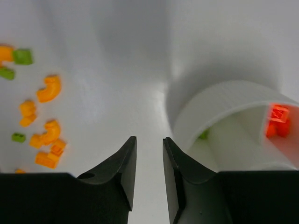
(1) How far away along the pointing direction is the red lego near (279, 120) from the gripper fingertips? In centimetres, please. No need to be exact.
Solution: 5 cm
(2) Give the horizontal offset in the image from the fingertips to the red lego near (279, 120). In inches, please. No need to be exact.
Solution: right: 6 in
